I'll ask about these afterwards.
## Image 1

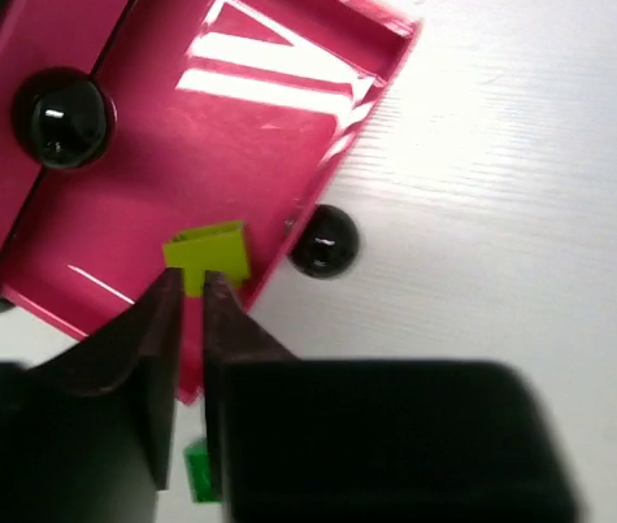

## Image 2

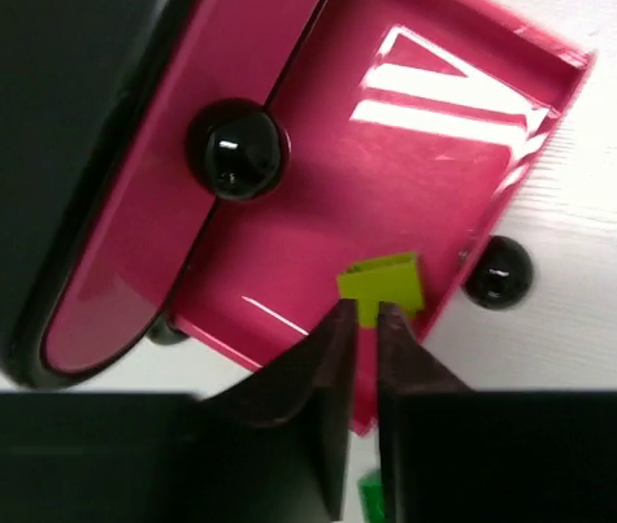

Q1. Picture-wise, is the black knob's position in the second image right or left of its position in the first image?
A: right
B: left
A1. A

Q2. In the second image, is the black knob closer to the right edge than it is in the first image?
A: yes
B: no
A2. A

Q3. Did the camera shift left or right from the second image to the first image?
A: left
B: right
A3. B

